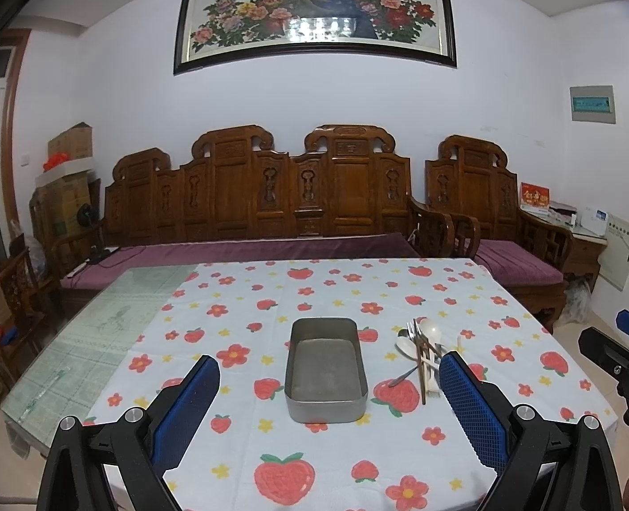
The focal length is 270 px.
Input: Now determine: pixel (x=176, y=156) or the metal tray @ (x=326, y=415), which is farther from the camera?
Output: pixel (x=176, y=156)
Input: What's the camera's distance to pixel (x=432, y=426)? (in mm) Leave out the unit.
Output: 327
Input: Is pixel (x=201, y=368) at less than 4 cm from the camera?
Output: no
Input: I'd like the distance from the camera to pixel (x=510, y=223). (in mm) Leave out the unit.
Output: 1469
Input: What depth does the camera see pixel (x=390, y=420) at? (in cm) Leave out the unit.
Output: 34.8
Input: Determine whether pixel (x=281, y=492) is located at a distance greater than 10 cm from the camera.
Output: yes
